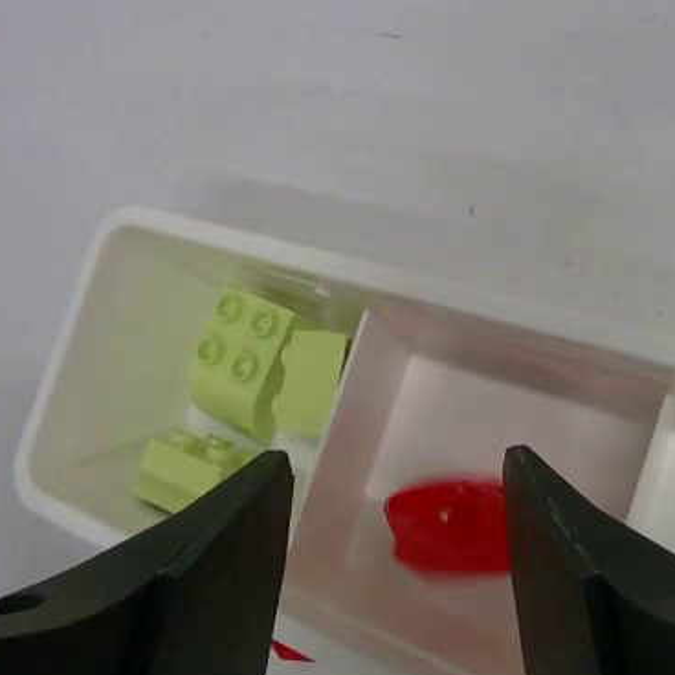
Operator: How far ahead, along the approach direction, is the red lego located at <448, 527> from the gripper fingers?
Robot: 2 centimeters
Operator: Find the white tray. Give the pixel, then the depth in centimetres.
Robot: <109, 365>, 24 centimeters
